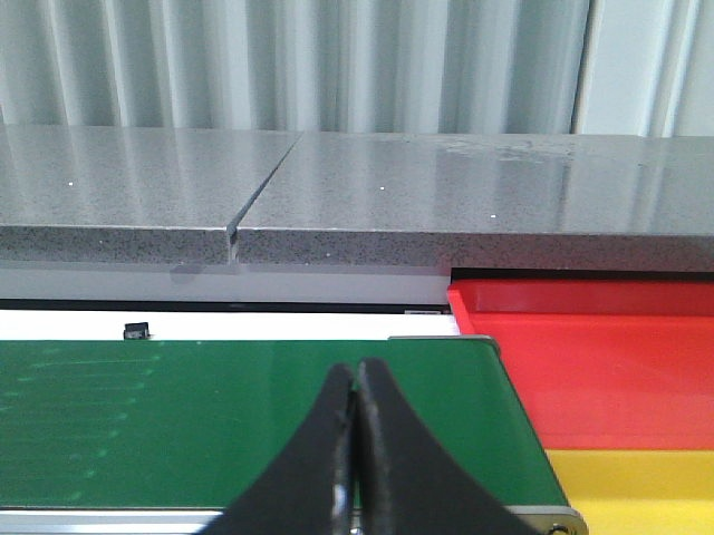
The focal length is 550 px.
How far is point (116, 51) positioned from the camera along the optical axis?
107.6 cm

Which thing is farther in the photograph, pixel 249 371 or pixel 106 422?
pixel 249 371

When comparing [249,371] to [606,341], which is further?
[606,341]

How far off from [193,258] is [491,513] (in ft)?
1.669

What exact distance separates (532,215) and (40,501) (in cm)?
49.6

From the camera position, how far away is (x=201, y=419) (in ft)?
1.020

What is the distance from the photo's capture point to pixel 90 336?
0.530 meters

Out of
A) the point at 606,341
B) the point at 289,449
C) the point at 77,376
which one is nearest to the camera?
the point at 289,449

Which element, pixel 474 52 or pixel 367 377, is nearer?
pixel 367 377

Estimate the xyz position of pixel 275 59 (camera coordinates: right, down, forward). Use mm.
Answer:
(-158, -393, 1112)

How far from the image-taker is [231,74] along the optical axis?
1092mm

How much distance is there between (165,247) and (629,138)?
0.893 meters

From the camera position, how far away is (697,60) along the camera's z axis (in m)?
1.021

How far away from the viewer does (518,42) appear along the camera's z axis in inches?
41.12

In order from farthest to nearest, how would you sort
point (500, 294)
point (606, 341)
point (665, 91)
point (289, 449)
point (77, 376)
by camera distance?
point (665, 91) > point (500, 294) > point (606, 341) > point (77, 376) > point (289, 449)

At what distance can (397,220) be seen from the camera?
0.566 meters

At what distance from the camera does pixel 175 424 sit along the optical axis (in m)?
0.307

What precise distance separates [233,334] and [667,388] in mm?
383

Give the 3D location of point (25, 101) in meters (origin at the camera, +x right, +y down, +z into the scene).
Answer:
(-0.666, -0.309, 1.123)

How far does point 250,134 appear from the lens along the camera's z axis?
1072mm

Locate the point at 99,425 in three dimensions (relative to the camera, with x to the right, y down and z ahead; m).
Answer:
(-0.140, 0.094, 0.306)

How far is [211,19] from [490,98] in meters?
0.563

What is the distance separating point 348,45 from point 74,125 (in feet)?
1.903
